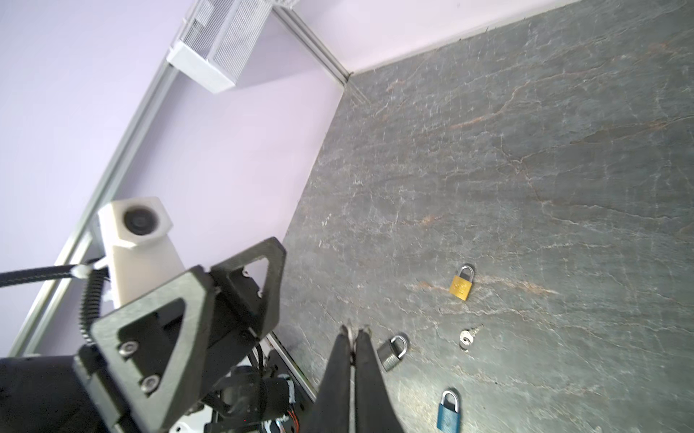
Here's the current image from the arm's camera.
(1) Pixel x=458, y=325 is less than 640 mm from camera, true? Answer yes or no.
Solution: yes
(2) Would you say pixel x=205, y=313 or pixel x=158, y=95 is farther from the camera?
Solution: pixel x=158, y=95
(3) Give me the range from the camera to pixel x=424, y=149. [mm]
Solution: around 467 mm
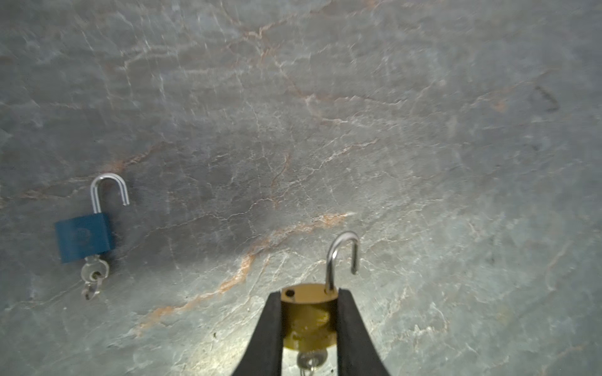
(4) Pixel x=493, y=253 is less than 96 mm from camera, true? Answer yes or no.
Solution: no
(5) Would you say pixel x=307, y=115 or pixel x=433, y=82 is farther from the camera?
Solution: pixel x=433, y=82
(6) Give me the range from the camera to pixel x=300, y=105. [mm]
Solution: around 187 mm
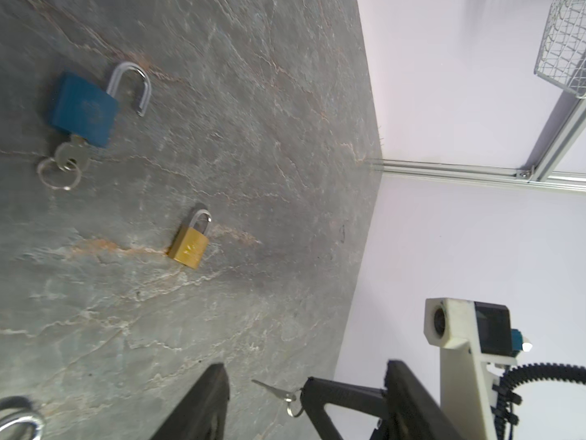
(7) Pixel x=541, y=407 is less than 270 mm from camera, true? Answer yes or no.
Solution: no
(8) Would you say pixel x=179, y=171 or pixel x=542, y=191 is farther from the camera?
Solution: pixel x=542, y=191
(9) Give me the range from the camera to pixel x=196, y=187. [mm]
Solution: around 215 mm
